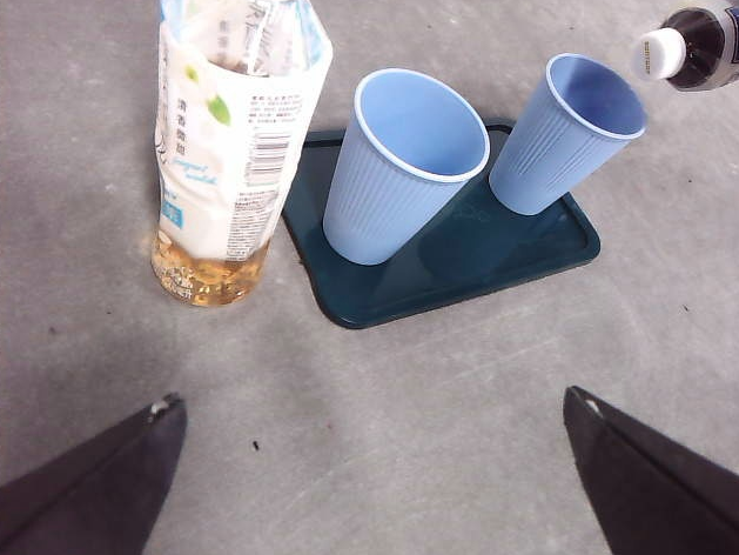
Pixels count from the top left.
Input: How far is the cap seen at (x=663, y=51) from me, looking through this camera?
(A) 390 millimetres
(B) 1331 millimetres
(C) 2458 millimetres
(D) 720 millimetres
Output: A
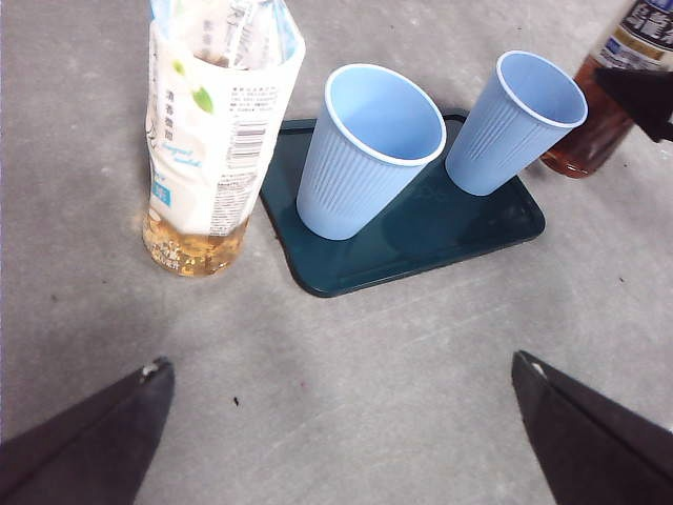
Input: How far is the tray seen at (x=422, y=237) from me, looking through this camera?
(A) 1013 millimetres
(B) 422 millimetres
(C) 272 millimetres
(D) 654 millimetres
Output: B
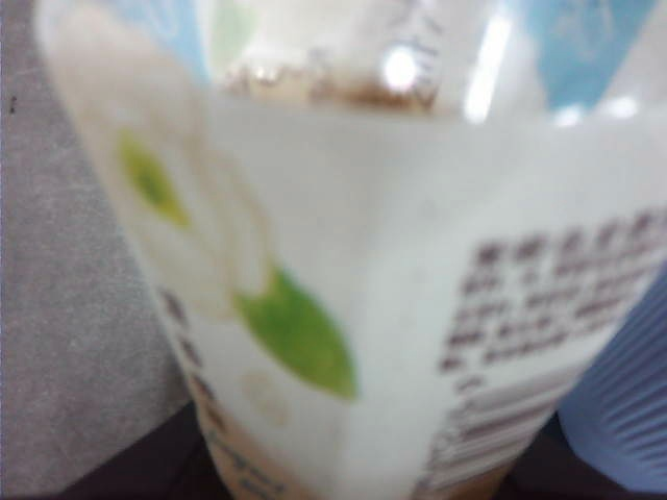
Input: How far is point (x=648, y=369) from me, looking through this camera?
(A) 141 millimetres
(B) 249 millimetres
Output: A
